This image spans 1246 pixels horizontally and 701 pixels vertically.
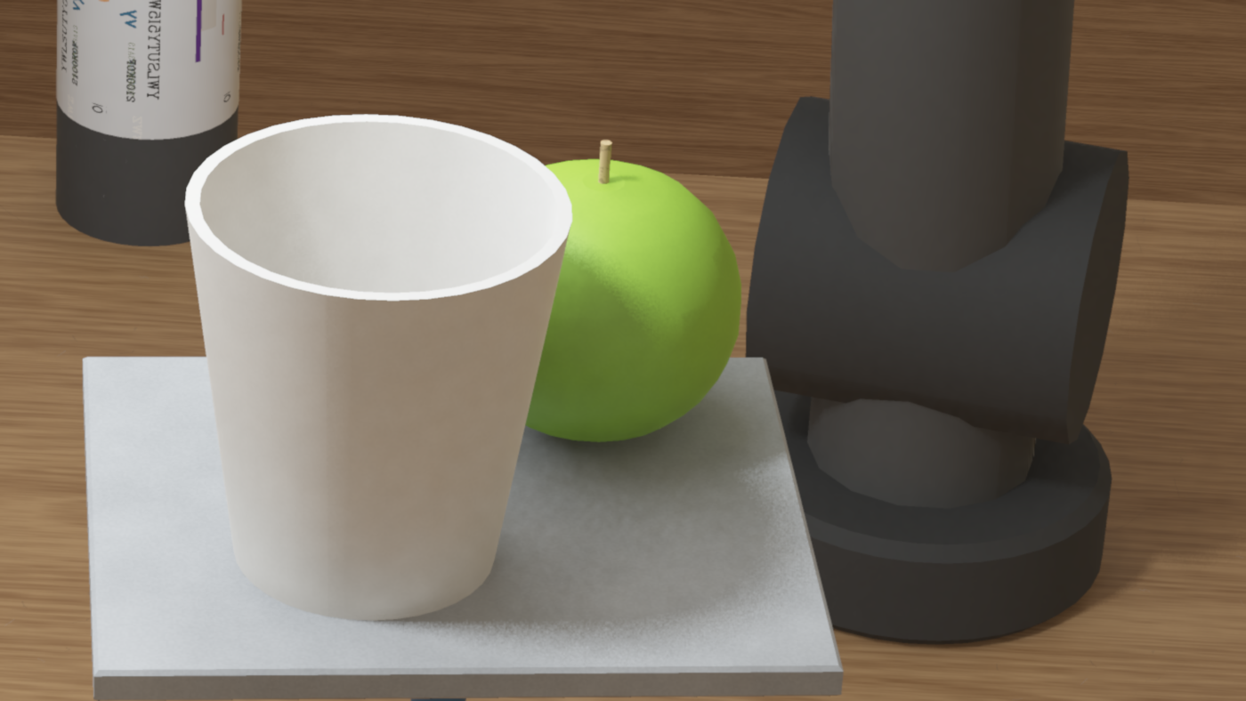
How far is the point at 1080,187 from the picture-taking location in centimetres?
157.8

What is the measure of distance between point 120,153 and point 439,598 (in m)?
0.604

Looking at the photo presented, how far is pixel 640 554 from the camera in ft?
4.043

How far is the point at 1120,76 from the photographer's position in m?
3.303

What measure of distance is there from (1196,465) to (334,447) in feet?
1.963

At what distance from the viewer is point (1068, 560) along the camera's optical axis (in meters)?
1.624

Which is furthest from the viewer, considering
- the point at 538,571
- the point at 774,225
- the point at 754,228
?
the point at 754,228

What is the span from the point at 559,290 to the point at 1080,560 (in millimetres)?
428

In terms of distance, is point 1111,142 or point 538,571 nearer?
point 538,571

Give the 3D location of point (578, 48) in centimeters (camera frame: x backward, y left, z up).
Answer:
(-329.1, 2.7, 18.2)

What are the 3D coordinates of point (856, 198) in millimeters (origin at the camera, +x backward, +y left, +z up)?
(-1571, -67, 44)

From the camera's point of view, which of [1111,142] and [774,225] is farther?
[1111,142]

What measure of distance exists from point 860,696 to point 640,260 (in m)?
0.381

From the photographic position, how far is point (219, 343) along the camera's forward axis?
1.178 m

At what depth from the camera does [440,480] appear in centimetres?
118.2

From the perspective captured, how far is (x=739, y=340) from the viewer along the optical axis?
1.771 m

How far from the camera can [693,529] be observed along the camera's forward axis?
1.243m

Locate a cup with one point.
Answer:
(367,382)
